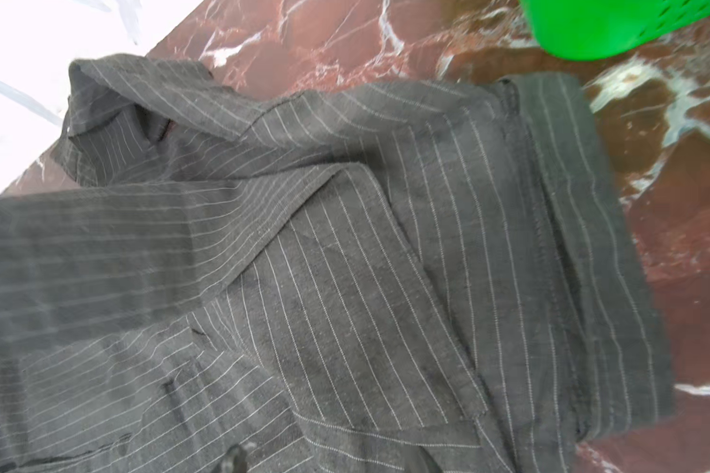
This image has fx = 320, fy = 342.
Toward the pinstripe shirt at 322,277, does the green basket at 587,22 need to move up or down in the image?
down
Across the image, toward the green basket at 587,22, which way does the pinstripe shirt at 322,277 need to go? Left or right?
right
